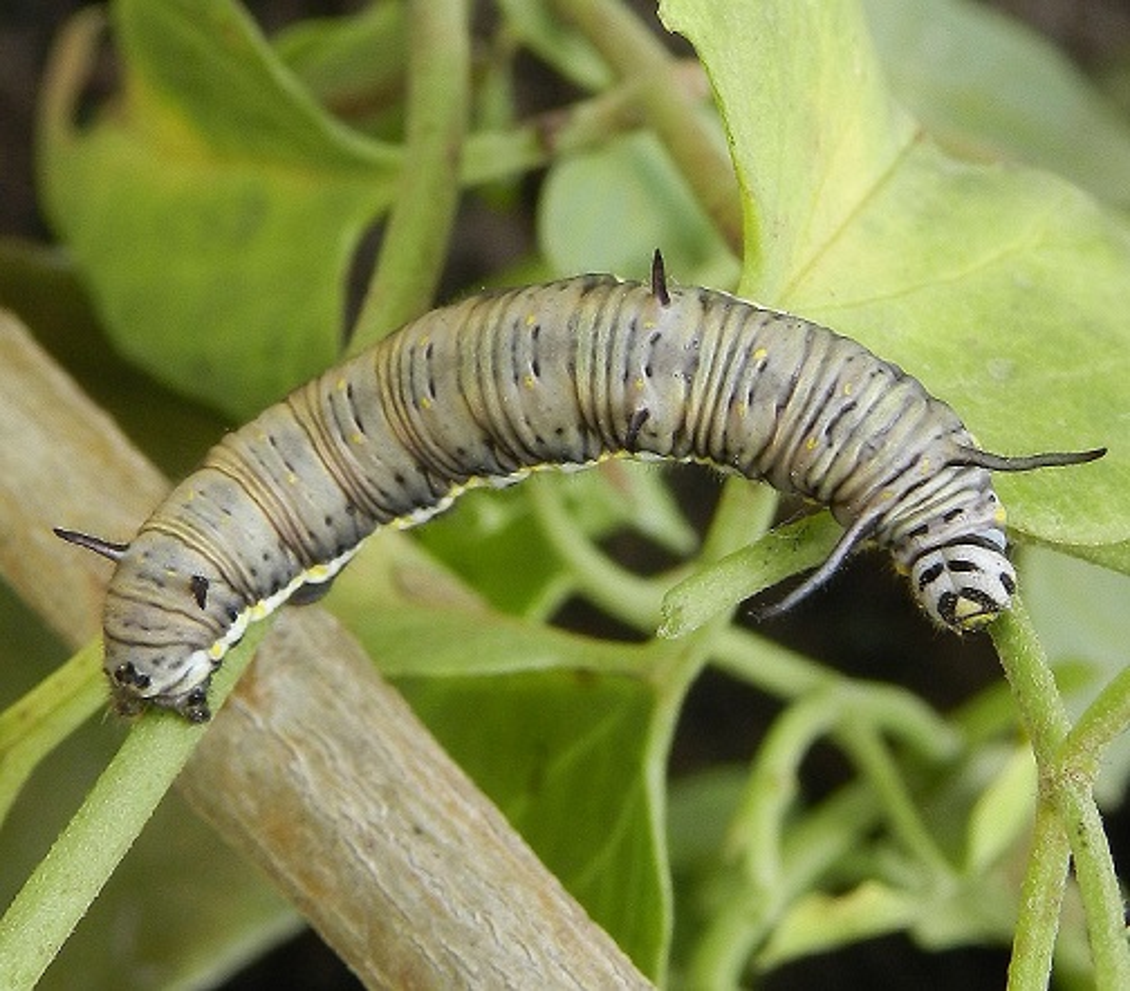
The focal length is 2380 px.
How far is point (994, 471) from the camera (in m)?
0.076
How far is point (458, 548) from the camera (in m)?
0.113
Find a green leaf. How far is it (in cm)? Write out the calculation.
Pixel: (570, 785)
Endpoints: (494, 678), (664, 965)
Apparent size = sqrt((664 - 494)**2 + (965 - 678)**2) = 334 px
Physical size ~ 1.3 cm
Depth = focal length * physical size / apparent size = 2380 * 1.3 / 334 = 9.3 cm
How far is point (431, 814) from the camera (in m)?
0.079
